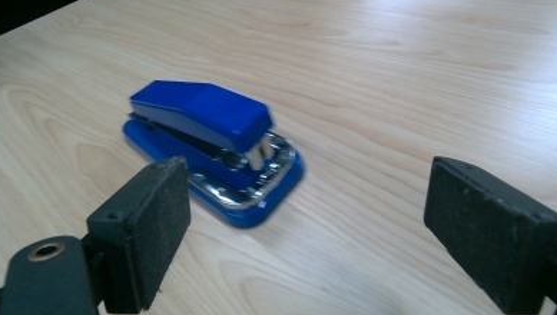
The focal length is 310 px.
camera range to pixel (264, 161)	167 mm
point-to-point distance pixel (7, 173)–pixel (467, 252)	286 mm
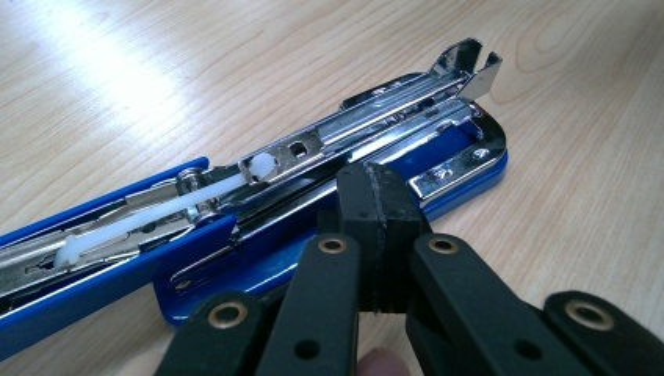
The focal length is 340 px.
camera range to pixel (160, 166)	141 mm
point-to-point distance pixel (567, 24)–pixel (160, 166)	227 mm
